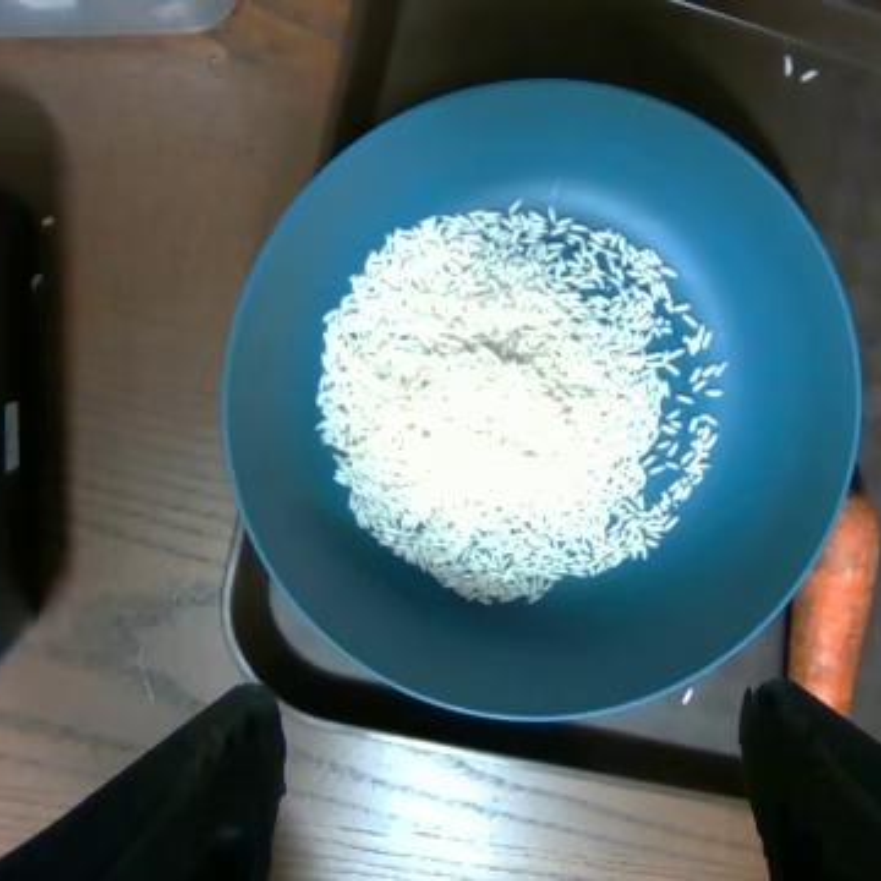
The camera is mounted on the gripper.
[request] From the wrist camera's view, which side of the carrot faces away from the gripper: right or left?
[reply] Right
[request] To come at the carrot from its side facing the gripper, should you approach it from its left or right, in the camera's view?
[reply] Left
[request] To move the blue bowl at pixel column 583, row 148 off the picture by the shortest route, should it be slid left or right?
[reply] Right
